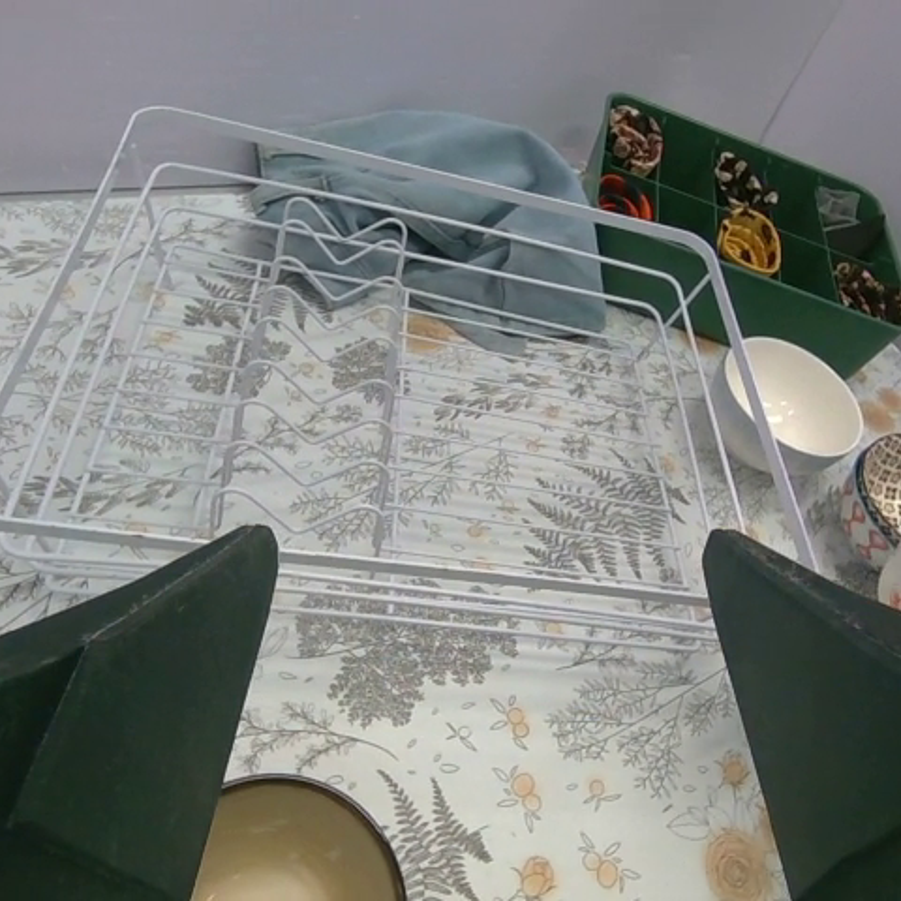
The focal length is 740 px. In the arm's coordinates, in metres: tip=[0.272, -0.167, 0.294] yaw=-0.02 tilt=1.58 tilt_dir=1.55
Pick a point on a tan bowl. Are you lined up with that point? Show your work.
Tan bowl: pixel (291, 839)
Spot straight below the gripper: (337, 816)
Offset right in the image ≈ -0.016 m
Offset up in the image ≈ -0.005 m
Image right, in the arm's axes = (cos(yaw), sin(yaw)) = (cos(-0.02), sin(-0.02)) = (1.000, -0.020)
Image up, in the arm's axes = (-sin(yaw), cos(yaw)) = (0.020, 1.000)
Move = offset right · image right + offset up · image up = -0.016 · (1.000, -0.020) + (-0.005) · (0.020, 1.000) = (-0.016, -0.005) m
New position = tip + move = (0.272, -0.167) + (-0.016, -0.005) = (0.256, -0.172) m
Distance to move = √((-0.016)² + (-0.005)²) = 0.017 m
Lined up (within 0.02 m)? 0.017 < 0.02, so yes
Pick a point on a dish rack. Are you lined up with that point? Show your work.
Dish rack: pixel (203, 385)
Spot straight below the gripper: (337, 816)
Offset right in the image ≈ -0.119 m
Offset up in the image ≈ 0.265 m
Image right, in the arm's axes = (cos(yaw), sin(yaw)) = (cos(-0.02), sin(-0.02)) = (1.000, -0.020)
Image up, in the arm's axes = (-sin(yaw), cos(yaw)) = (0.020, 1.000)
Move = offset right · image right + offset up · image up = -0.119 · (1.000, -0.020) + 0.265 · (0.020, 1.000) = (-0.114, 0.267) m
New position = tip + move = (0.272, -0.167) + (-0.114, 0.267) = (0.158, 0.100) m
Distance to move = √((-0.114)² + 0.267²) = 0.290 m
Lined up (within 0.02 m)? 0.290 ≥ 0.02, so no
